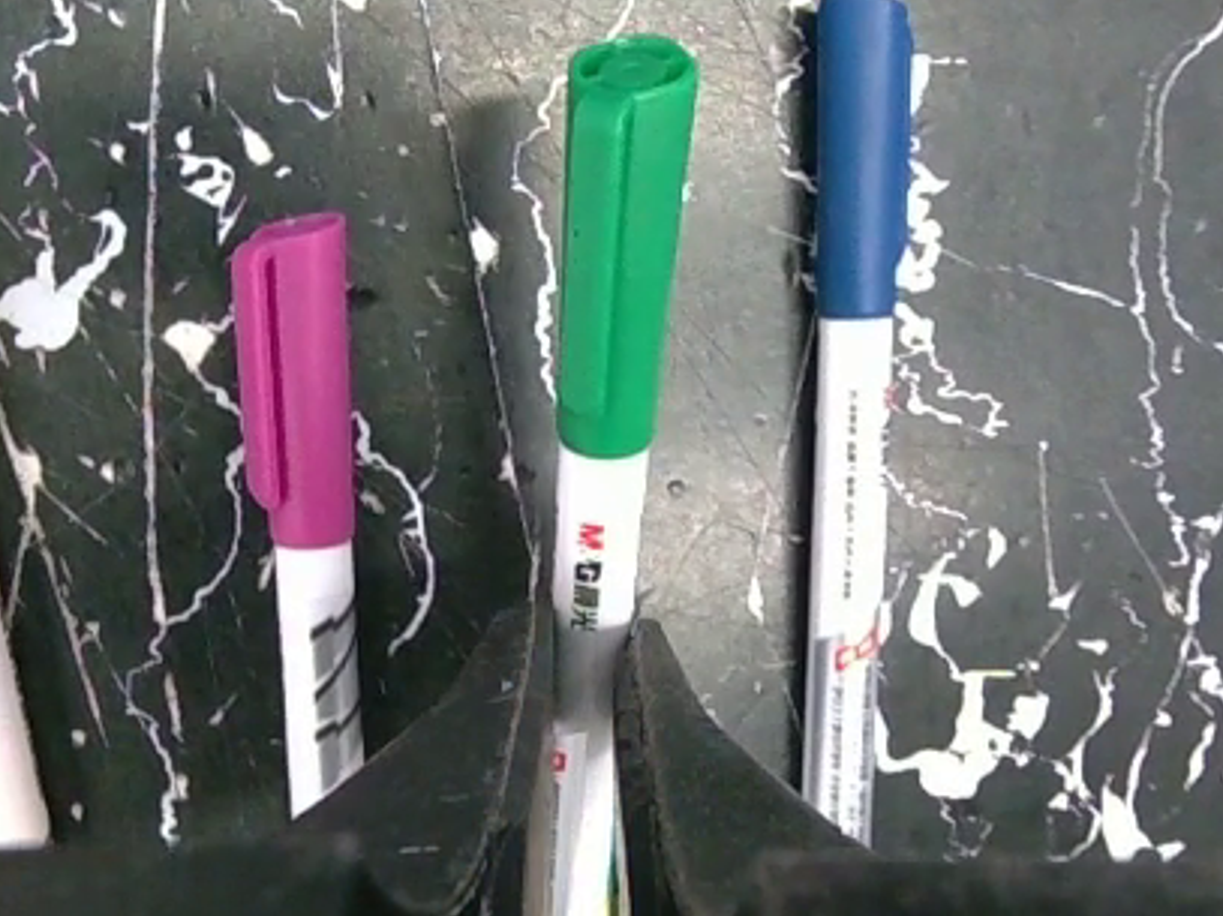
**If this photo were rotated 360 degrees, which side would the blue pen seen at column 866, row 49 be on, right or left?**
right

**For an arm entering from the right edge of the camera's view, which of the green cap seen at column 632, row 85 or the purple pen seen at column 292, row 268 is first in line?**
the green cap

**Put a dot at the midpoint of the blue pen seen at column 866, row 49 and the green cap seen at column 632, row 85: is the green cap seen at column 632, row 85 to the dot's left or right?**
left

